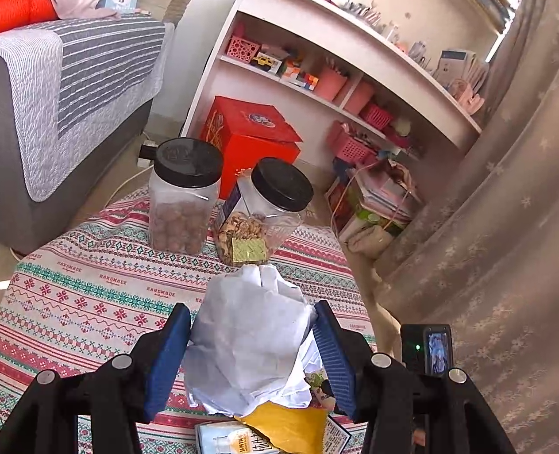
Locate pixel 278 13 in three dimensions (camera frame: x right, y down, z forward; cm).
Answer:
(1.5, -54.5, 54.1)

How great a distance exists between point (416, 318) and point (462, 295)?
0.794 feet

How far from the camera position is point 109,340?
262 mm

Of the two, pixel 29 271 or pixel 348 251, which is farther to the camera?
pixel 348 251

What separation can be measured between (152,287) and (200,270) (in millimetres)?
83

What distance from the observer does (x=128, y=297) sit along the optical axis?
31.6 centimetres

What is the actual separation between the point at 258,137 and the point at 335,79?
0.422 m

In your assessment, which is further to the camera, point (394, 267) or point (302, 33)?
point (394, 267)

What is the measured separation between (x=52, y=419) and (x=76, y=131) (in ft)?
1.954

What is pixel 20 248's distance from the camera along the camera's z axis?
1.355 ft

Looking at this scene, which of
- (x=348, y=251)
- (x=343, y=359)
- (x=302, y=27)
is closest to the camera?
(x=343, y=359)

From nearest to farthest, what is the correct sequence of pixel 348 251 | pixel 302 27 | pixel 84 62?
pixel 84 62, pixel 302 27, pixel 348 251

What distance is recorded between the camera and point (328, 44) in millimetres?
607

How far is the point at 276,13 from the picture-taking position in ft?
1.773

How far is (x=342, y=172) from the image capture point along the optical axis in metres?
1.214

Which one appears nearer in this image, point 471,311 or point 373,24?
point 471,311

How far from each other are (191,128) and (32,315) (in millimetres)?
726

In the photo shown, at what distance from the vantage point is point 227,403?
0.096 metres

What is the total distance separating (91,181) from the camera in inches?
25.14

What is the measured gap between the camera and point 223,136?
32.35 inches

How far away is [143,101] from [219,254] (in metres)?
0.684

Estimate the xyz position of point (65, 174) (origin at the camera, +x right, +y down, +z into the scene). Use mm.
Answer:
(-453, -122, 446)

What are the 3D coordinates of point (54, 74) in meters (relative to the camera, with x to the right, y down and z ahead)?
(-0.345, -0.253, 0.267)
